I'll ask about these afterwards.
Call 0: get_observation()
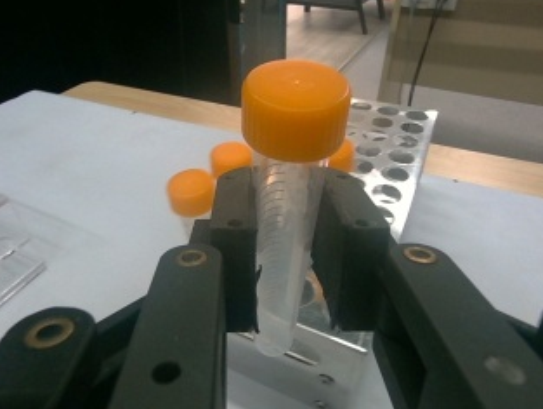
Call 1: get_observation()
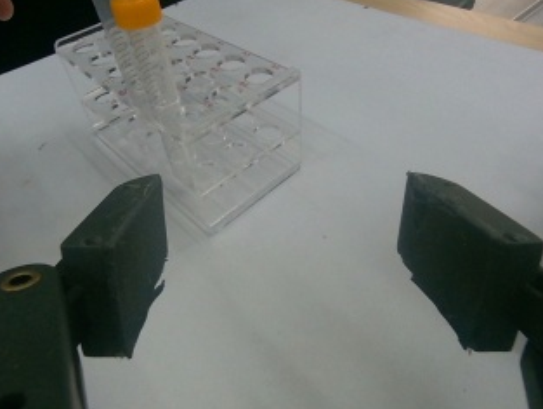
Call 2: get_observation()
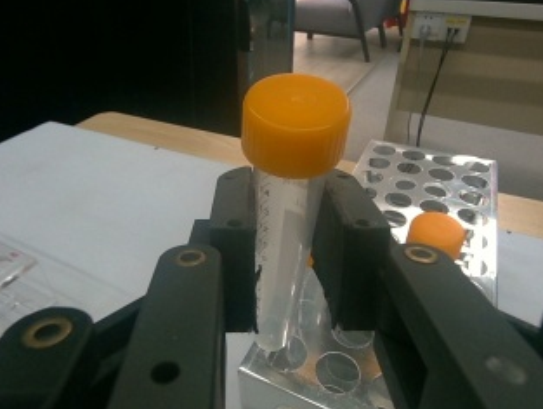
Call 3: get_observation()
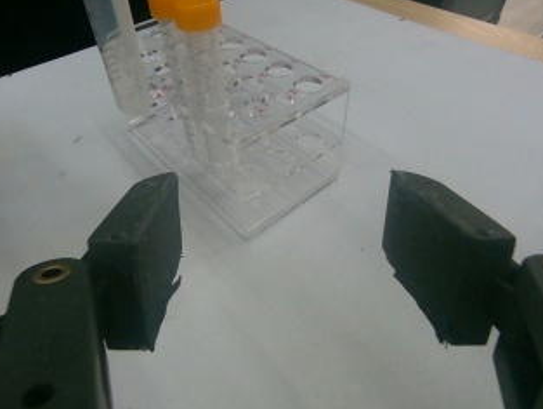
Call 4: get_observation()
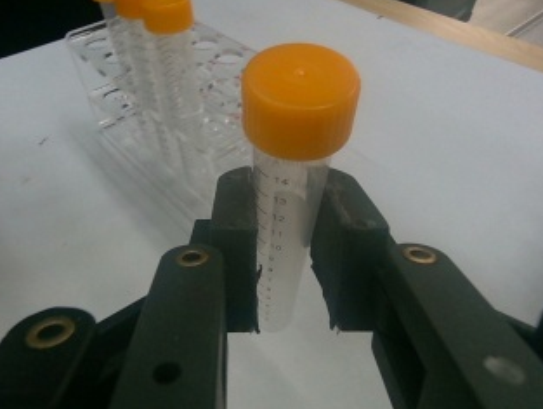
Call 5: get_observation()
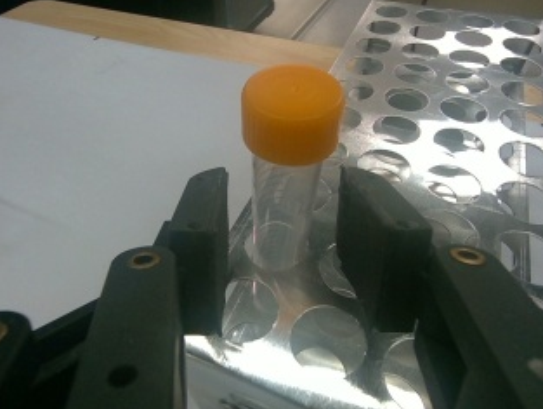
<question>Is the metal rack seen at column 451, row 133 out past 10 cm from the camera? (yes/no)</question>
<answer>yes</answer>
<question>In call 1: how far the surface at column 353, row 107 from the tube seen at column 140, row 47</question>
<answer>about 18 cm</answer>
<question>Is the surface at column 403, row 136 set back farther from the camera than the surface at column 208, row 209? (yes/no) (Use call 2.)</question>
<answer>yes</answer>
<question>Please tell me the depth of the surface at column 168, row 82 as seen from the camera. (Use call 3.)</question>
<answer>about 21 cm</answer>
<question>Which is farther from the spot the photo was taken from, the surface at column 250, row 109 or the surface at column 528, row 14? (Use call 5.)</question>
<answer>the surface at column 528, row 14</answer>
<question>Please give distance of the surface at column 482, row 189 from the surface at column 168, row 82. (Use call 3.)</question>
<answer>about 21 cm</answer>
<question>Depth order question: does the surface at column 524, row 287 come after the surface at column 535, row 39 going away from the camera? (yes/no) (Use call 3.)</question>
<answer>no</answer>
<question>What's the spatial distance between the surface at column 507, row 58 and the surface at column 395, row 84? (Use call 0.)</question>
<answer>about 38 cm</answer>
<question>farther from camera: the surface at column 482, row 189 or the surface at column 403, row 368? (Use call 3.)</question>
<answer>the surface at column 482, row 189</answer>
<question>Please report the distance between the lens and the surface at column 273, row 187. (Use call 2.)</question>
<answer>about 8 cm</answer>
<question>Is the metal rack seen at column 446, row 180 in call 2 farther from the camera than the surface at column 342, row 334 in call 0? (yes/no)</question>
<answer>yes</answer>
